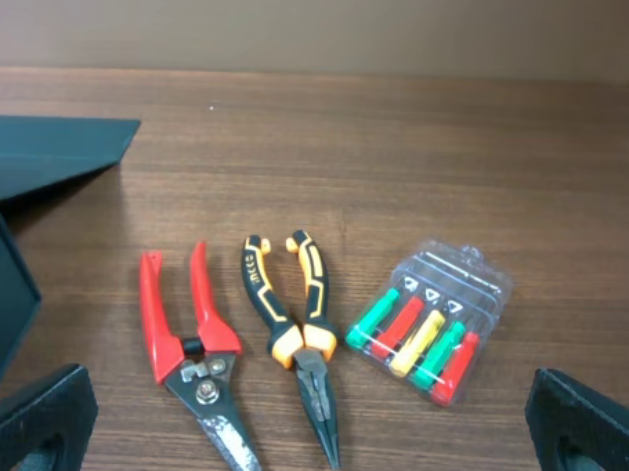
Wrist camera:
(1) How far should the jaws open to grab the screwdriver case? (Unit: meters) Answer in JSON.
Solution: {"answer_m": 0.072}
(2) Camera distance of the screwdriver case? (Unit: meters) Answer in JSON.
Solution: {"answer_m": 0.277}
